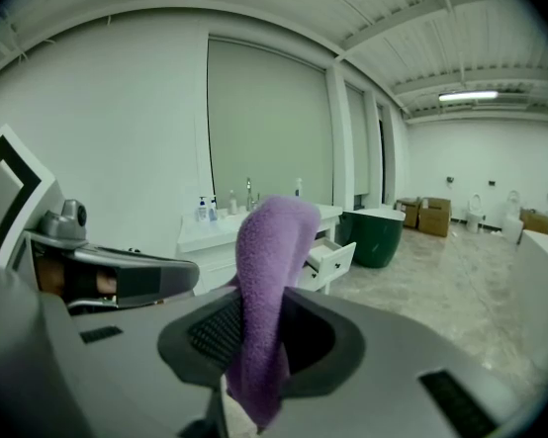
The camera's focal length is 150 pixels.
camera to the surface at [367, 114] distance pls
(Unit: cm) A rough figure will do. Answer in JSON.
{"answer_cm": 203}
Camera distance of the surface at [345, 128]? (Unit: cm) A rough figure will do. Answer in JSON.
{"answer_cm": 162}
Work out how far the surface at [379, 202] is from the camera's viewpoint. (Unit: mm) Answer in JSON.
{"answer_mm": 2308}
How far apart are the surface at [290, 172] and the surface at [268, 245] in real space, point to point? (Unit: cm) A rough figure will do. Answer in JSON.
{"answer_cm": 152}
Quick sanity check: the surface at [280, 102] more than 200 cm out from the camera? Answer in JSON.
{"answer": false}
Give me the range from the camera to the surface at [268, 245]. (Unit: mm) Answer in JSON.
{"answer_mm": 98}
